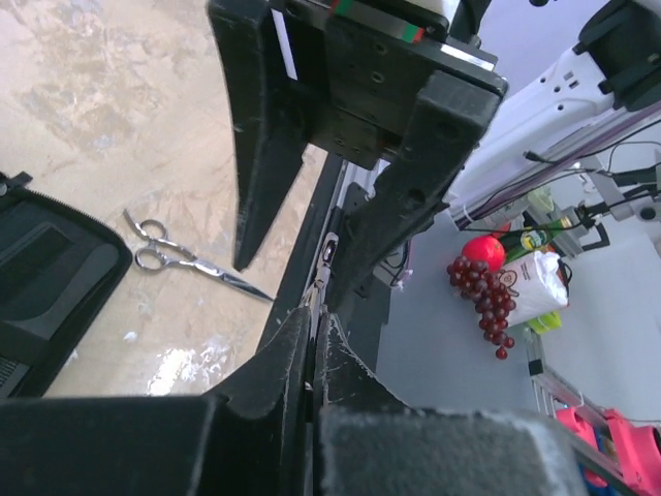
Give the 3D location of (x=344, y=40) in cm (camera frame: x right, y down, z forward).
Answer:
(0.2, -6.8, 13.0)

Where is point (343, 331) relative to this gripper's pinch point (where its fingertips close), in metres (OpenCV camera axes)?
(0.015, 0.070, 0.328)

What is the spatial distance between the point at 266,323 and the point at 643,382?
232.5cm

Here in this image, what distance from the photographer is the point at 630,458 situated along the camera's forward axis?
786 millimetres

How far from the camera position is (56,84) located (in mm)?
376

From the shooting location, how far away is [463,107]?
117mm

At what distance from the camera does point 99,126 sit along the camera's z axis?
0.39m

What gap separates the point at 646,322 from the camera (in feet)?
7.05

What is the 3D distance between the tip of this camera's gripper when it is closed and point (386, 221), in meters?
0.05

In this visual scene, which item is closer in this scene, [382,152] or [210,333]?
[382,152]

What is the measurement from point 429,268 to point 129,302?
48.7 centimetres

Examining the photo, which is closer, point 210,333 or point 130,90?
point 210,333

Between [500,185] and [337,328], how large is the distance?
75.7 centimetres

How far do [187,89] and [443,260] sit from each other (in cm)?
50.2

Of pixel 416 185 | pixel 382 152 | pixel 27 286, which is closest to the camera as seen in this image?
pixel 416 185

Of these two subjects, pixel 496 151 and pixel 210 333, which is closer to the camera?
pixel 210 333

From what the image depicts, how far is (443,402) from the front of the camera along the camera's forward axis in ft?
1.79

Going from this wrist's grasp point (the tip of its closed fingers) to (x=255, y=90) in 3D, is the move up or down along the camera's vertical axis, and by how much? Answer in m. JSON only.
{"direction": "up", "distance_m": 0.083}

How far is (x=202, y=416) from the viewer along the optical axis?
3.3 cm

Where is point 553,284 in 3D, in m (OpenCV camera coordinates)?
(0.387, 0.060, 0.716)

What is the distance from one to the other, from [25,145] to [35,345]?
0.573ft

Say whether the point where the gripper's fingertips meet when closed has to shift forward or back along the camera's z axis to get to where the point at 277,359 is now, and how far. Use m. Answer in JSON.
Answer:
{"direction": "back", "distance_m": 0.055}

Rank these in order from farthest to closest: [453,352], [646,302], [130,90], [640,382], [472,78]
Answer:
[646,302], [640,382], [453,352], [130,90], [472,78]

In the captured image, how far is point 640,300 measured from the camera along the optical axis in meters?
2.23

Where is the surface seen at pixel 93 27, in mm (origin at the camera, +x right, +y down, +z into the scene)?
(-268, -246, 438)

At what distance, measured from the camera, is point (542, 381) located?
76.4 centimetres

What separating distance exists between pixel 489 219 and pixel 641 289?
2.00 metres
